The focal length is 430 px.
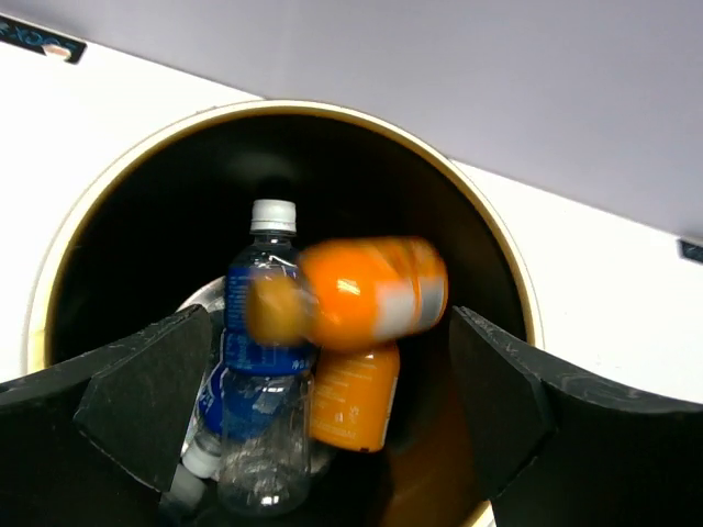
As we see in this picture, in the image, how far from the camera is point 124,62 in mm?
507

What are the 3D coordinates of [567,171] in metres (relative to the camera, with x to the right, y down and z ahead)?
(0.301, -0.129, 0.574)

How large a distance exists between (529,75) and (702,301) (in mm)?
454

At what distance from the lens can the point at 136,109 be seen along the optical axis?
491mm

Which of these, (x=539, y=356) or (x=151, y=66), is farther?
(x=151, y=66)

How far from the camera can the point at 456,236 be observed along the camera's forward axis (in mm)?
250

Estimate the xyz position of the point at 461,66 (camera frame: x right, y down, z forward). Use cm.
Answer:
(12.6, -21.3, 45.4)

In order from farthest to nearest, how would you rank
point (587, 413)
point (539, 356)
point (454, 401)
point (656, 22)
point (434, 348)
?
1. point (656, 22)
2. point (434, 348)
3. point (454, 401)
4. point (539, 356)
5. point (587, 413)

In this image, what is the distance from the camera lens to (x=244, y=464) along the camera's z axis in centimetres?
29.5

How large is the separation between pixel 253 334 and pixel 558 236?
1.619 feet

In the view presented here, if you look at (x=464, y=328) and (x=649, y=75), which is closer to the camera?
(x=464, y=328)

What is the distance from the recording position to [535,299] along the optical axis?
0.707 ft

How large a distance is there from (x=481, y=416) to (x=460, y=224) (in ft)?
0.481

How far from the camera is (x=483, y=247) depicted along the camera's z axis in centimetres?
23.3

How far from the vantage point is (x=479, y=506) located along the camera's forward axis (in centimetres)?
18.9

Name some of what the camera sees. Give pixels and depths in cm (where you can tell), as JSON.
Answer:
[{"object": "clear water bottle", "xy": [258, 363]}, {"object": "bin", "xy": [331, 110], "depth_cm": 22.0}, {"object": "motion-blurred orange bottle", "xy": [357, 290], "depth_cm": 24.8}]

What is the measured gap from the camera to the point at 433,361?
29.7 cm

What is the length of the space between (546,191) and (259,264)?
0.498m
